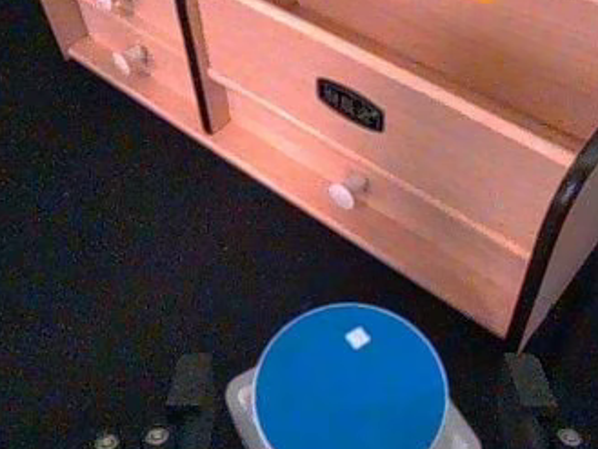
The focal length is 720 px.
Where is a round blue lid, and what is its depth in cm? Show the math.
Location: (351, 393)
Opposite edges: (264, 353), (436, 439)
Size in pixels = √((436 - 264)² + (439 - 353)²) = 192 px
Actual size ≈ 5.2 cm
Depth = focal length × actual size / size in pixels = 720 × 5.2 / 192 = 19.5 cm
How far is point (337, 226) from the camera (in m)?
0.296
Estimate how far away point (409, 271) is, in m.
0.280
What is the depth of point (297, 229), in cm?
30.3
